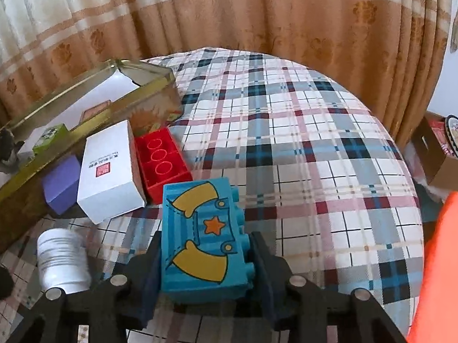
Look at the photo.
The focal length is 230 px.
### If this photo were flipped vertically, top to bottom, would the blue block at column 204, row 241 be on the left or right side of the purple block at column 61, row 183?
right

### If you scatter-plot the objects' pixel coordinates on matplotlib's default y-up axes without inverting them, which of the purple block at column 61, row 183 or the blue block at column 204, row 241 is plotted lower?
the purple block

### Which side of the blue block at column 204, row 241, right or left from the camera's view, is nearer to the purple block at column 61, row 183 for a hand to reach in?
left

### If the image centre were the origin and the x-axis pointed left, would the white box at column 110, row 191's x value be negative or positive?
positive

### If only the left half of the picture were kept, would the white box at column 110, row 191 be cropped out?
no

